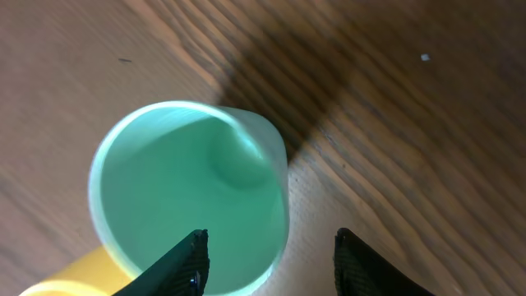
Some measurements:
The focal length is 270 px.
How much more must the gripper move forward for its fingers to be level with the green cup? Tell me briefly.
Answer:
Close to 6.2cm.
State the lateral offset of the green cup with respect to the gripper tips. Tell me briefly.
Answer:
4.3cm left to line up with the green cup.
